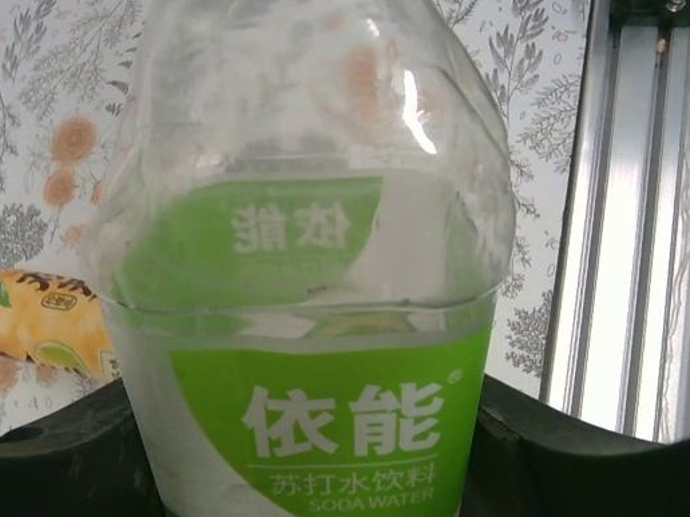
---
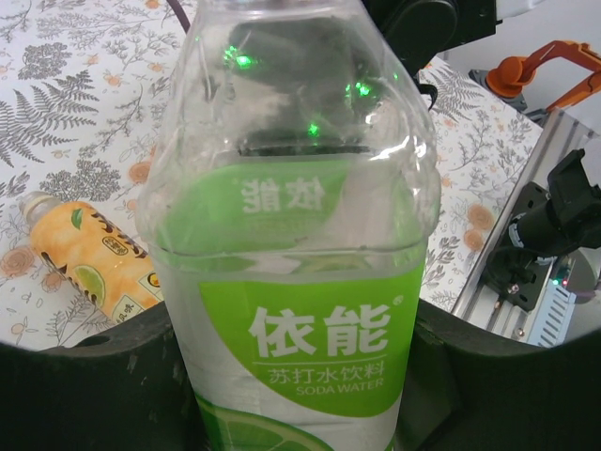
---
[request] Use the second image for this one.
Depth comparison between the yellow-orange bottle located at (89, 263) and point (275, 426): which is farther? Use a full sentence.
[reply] In terms of distance to the camera, between the yellow-orange bottle located at (89, 263) and point (275, 426) the larger belongs to the yellow-orange bottle located at (89, 263).
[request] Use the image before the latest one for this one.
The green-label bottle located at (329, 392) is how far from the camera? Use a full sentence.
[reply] In camera coordinates, the green-label bottle located at (329, 392) has a depth of 2.7 in.
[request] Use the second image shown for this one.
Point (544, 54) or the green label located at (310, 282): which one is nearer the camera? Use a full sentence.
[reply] Of point (544, 54) and the green label located at (310, 282), the lower depth value goes to the green label located at (310, 282).
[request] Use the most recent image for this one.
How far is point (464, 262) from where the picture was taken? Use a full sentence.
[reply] The depth of point (464, 262) is 17.9 in.
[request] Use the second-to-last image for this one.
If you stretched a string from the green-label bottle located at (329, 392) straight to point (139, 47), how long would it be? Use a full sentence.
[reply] A string stretched from the green-label bottle located at (329, 392) to point (139, 47) would measure 16.7 in.
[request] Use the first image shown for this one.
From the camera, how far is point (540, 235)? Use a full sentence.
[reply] From the look of it, point (540, 235) is 13.5 in from the camera.
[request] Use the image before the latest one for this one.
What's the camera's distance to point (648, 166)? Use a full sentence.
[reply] From the look of it, point (648, 166) is 13.5 in from the camera.
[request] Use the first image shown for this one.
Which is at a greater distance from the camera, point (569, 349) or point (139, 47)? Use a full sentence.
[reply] Between point (569, 349) and point (139, 47), the more distant from the lens is point (139, 47).
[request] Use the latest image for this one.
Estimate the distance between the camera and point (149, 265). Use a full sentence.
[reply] From the look of it, point (149, 265) is 12.4 in from the camera.
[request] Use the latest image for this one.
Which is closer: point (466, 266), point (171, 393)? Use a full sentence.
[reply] Comparing point (466, 266) and point (171, 393), the smaller distance from the camera belongs to point (171, 393).
